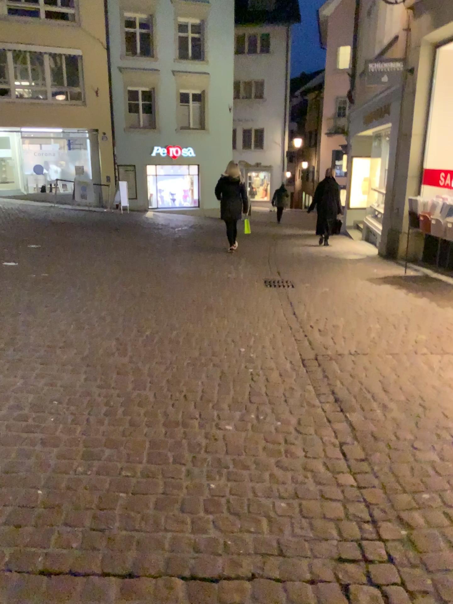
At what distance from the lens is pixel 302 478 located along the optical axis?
2.20 metres

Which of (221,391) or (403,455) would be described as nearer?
(403,455)

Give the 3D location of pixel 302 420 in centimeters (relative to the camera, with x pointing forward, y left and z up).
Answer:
(272, -42, -68)

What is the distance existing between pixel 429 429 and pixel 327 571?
3.95 feet

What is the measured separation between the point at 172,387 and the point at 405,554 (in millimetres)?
1624

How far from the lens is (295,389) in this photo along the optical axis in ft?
10.1

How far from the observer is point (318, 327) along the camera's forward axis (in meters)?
4.27

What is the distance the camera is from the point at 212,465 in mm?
2266

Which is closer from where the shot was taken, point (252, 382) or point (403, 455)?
point (403, 455)

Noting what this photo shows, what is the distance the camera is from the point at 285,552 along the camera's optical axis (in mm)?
1762

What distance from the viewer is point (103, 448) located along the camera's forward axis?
7.68ft

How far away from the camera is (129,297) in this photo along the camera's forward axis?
16.3 feet

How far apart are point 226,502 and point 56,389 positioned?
4.51 feet

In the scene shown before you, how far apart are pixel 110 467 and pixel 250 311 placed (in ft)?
8.86

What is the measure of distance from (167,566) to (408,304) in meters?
3.95

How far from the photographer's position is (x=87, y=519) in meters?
1.87

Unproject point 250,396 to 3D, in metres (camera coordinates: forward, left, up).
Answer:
(2.97, -0.15, -0.60)

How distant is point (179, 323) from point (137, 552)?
8.57ft

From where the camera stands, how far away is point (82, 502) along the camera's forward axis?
196 centimetres

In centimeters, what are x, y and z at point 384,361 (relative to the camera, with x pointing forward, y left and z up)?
(353, -113, -47)

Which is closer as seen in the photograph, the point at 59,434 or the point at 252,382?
the point at 59,434
